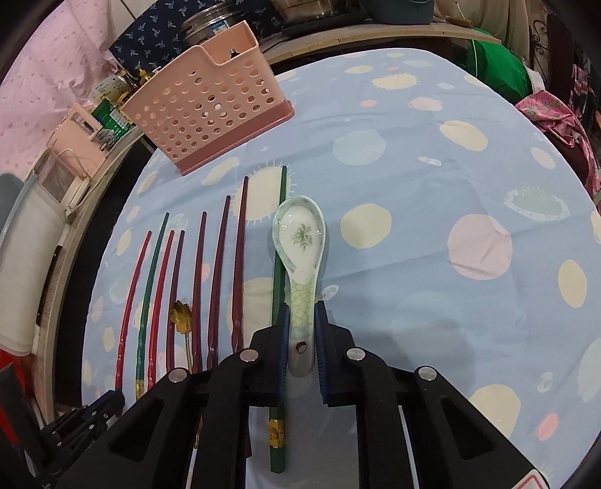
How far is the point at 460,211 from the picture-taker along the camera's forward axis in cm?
12.8

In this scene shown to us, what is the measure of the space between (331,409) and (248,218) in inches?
6.23

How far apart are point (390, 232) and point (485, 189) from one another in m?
0.085

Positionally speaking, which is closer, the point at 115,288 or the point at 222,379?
the point at 222,379

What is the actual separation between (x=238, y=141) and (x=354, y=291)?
0.788ft

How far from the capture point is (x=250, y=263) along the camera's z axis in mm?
172

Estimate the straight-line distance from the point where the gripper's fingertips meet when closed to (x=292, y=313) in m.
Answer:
0.007

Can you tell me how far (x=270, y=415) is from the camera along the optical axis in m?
0.113

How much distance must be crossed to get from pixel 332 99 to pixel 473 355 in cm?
29.9

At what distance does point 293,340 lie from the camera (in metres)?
0.124

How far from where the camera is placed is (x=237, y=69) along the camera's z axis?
0.622 feet

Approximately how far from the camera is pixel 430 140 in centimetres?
16.3

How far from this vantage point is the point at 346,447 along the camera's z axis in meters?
0.093

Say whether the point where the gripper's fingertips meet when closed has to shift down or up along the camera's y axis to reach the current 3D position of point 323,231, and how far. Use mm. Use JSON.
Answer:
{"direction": "up", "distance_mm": 50}

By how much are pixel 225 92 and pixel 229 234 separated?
0.170 meters

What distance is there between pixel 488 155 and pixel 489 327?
141mm

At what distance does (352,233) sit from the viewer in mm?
152

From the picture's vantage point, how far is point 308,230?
15.0 cm

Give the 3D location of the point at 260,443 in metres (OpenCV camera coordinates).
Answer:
(-0.026, 0.119, 0.107)

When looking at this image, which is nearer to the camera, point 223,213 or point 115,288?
point 223,213

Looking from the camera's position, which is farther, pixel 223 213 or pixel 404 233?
pixel 223 213

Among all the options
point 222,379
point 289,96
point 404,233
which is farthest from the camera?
point 289,96

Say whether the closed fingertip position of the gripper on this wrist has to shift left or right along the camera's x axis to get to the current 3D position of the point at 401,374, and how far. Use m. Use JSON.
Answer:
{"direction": "right", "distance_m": 0.035}

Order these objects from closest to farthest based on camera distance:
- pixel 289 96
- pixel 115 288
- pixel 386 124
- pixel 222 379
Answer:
1. pixel 222 379
2. pixel 386 124
3. pixel 115 288
4. pixel 289 96

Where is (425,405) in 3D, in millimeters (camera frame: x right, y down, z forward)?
(37, 46, 52)

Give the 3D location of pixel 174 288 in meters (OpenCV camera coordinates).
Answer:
(-0.120, 0.033, 0.194)

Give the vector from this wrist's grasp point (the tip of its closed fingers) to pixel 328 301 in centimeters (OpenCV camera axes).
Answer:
(1.4, -0.7, 0.8)
